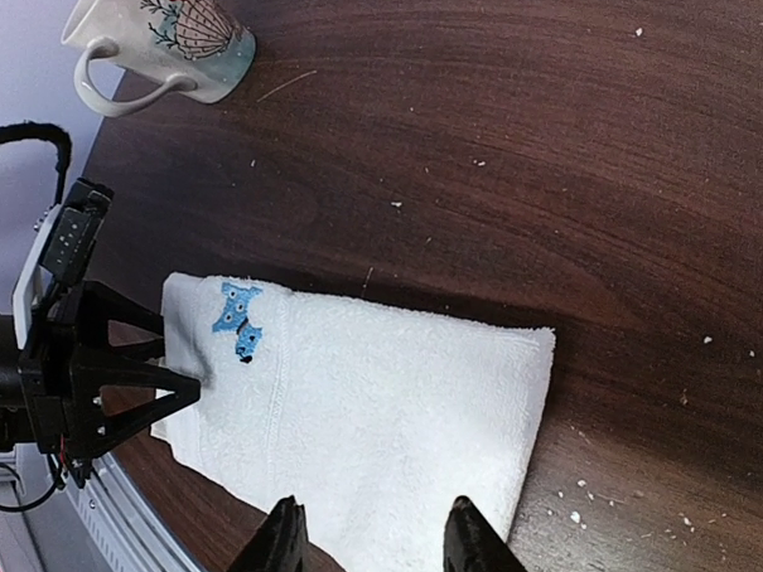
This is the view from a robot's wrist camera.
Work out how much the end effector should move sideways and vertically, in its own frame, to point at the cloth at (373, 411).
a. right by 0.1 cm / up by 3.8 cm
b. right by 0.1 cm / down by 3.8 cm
b.

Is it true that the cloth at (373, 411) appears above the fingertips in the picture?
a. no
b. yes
b.

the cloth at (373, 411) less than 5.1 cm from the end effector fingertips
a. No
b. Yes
a.

